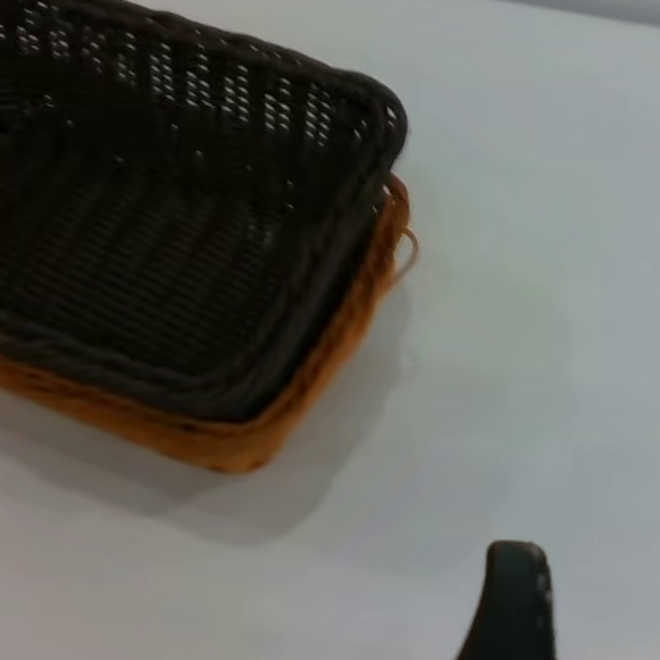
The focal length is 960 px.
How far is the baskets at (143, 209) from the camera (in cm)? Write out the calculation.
Physical size ≈ 23.2 cm
Edge pixels: (83, 421), (197, 23)
Size in pixels = √((197 − 83)² + (421 − 23)²) = 414 px
Depth = focal length × physical size / size in pixels = 960 × 23.2 / 414 = 53.8 cm
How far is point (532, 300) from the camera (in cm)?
60.0
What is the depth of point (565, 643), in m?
0.48
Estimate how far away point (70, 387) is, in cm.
48.2
